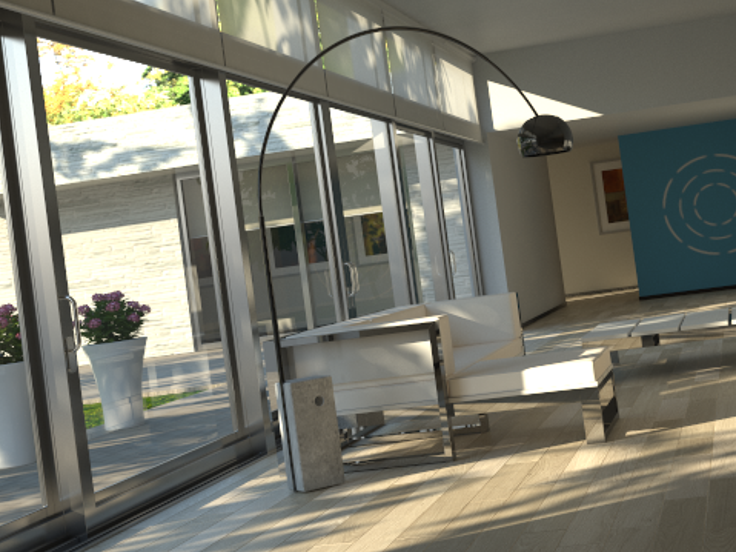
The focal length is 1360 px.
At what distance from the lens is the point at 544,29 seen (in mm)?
13537

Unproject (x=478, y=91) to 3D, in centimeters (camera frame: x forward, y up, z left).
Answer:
(1474, 201, -120)

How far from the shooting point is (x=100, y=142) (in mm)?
6225

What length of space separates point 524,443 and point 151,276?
1.94 m

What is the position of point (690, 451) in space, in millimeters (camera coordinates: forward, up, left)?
(5536, -721, -1324)

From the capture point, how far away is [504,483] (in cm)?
543

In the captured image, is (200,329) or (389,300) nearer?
(200,329)

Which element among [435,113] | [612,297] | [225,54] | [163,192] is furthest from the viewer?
[612,297]

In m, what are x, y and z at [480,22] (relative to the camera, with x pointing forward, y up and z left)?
(12.63, 2.37, -1.05)

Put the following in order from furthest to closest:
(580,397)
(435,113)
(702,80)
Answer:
1. (702,80)
2. (435,113)
3. (580,397)

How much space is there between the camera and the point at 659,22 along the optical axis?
1394 cm

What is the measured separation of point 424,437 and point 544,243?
11.1m

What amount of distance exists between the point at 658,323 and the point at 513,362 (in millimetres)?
2451

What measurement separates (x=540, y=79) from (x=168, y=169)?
27.3 ft

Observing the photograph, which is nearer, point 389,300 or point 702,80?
point 389,300

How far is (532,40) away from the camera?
14159 millimetres

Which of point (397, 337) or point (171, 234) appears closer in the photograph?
point (397, 337)

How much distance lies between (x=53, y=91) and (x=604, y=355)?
282 cm

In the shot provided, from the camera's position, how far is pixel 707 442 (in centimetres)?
571

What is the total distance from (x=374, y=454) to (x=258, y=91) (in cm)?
244

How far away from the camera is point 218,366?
7.23 m

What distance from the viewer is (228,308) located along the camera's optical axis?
24.3 feet

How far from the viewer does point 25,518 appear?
542 cm
